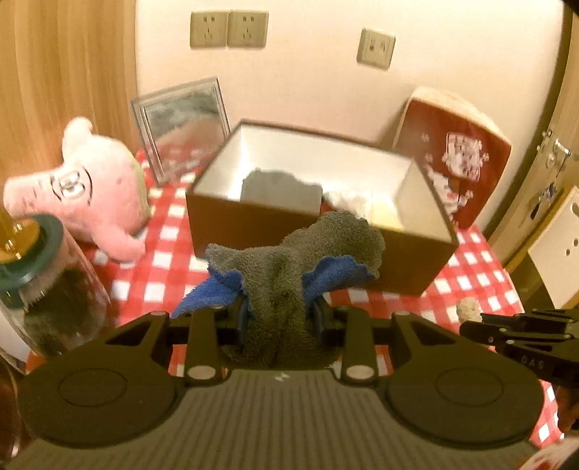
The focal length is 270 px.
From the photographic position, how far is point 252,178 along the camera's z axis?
1.598 feet

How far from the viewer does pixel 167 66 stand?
509 mm

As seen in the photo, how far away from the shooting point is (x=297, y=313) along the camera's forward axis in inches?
5.02

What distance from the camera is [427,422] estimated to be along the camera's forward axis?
0.128 feet

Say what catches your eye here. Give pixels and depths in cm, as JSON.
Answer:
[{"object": "grey-and-blue towel", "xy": [290, 275], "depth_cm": 13.6}]

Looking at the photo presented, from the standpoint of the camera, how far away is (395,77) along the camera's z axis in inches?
21.80

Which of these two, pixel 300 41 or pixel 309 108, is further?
pixel 309 108

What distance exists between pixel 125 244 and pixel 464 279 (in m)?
0.556

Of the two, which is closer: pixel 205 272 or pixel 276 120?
pixel 205 272

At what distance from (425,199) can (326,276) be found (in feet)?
1.139

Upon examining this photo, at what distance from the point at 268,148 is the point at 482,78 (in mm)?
665

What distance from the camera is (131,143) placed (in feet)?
1.827

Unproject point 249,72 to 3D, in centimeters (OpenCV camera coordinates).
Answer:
(-7.3, -36.6, 54.5)

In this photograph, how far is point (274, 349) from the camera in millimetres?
125

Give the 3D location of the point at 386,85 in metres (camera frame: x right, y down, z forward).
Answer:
(0.261, -0.363, 0.569)

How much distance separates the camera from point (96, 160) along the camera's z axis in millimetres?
292

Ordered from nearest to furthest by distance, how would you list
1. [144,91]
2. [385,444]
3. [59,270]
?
[385,444]
[59,270]
[144,91]

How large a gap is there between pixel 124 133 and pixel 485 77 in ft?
3.196
